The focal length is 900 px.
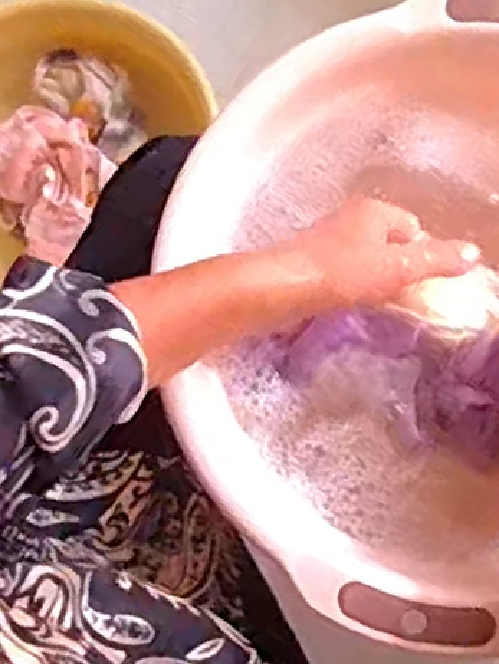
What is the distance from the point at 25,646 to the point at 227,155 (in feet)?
1.11

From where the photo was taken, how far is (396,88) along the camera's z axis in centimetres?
58.4

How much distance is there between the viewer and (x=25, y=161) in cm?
105.3

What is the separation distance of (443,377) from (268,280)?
0.15m

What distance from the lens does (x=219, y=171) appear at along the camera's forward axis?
563mm

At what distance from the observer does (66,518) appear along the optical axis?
0.55m

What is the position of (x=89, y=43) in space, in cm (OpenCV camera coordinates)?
(-18.7, -34.0, 105.5)

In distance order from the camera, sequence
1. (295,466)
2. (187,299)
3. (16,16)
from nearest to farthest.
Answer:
1. (187,299)
2. (295,466)
3. (16,16)

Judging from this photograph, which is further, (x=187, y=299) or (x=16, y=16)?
(x=16, y=16)

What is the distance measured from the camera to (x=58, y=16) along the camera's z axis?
103.2 centimetres

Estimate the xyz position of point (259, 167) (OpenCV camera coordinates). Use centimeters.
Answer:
(0.7, -10.7, 58.0)

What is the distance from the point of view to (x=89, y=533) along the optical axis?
1.811 feet

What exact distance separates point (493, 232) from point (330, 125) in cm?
13.0

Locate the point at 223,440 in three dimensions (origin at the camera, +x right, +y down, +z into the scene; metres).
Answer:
(-0.015, 0.063, 0.527)

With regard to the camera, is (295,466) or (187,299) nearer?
(187,299)

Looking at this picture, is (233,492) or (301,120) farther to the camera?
(301,120)

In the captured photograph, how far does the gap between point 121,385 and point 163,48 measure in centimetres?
72.9

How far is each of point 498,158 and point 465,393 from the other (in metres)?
0.16

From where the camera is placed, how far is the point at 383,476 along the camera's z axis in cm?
56.0

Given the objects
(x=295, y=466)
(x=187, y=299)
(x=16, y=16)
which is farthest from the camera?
(x=16, y=16)

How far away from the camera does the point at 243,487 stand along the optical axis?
0.51 metres

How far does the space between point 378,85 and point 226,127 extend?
10.9 cm

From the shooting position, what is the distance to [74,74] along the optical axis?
107.3cm
